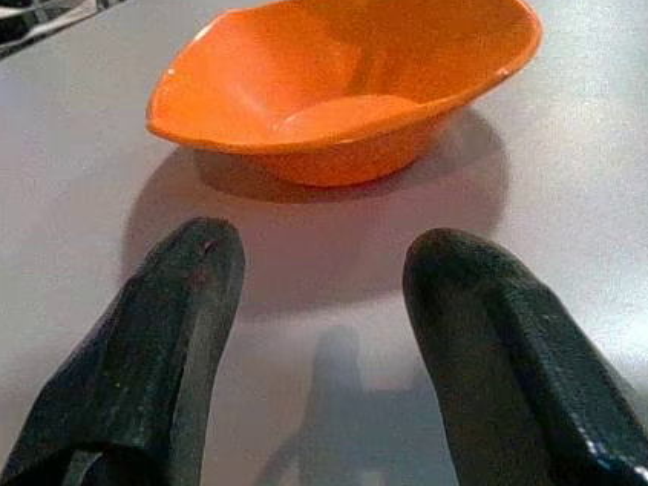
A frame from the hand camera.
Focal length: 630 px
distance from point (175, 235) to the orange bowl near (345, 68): 11.7 inches
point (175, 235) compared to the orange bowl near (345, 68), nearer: Point (175, 235)
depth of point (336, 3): 14.5 inches
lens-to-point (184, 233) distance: 3.6 inches
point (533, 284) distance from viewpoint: 3.2 inches
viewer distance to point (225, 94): 13.3 inches
